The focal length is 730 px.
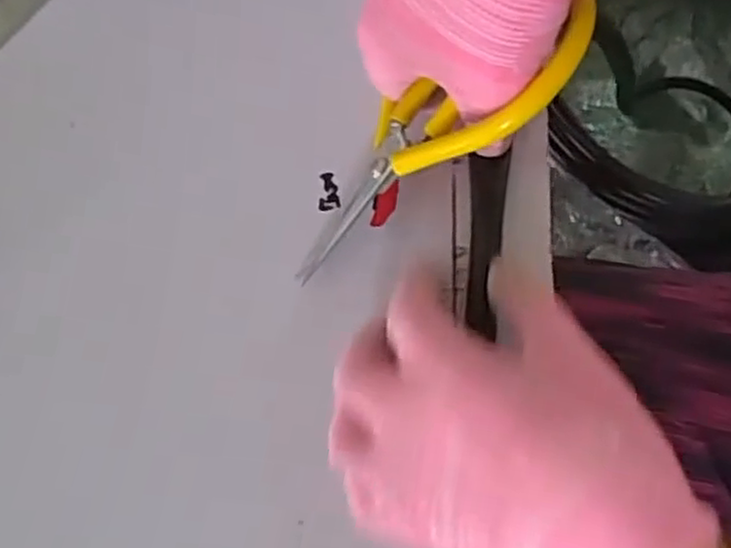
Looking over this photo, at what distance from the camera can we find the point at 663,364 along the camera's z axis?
37.3 centimetres

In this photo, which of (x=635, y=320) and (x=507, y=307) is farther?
(x=635, y=320)

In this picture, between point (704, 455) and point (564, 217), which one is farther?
point (564, 217)

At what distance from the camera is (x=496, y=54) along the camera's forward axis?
254mm

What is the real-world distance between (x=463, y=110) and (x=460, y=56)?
0.108ft

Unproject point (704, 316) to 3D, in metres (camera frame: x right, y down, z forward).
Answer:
(0.187, 0.024, 0.382)

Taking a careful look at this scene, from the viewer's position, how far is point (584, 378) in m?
0.256

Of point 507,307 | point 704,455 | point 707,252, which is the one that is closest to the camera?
point 507,307

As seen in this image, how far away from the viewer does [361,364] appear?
0.277 m

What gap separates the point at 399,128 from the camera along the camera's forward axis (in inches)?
12.53

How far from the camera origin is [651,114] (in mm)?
1008

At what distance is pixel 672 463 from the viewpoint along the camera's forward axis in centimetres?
24.2

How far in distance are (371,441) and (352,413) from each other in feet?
0.041

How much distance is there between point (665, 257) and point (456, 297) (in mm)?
683

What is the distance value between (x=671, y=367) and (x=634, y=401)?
135 millimetres

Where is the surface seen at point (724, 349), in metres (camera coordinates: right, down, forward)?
(0.194, 0.041, 0.373)

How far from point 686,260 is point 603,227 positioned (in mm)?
116

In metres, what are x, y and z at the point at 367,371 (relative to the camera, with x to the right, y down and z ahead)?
(0.002, 0.036, 0.275)

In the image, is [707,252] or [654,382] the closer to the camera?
[654,382]

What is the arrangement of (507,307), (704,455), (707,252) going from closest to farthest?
1. (507,307)
2. (704,455)
3. (707,252)

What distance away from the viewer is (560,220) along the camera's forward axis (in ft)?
3.162

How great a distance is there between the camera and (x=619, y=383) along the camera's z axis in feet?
0.848

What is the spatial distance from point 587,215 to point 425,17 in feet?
2.388
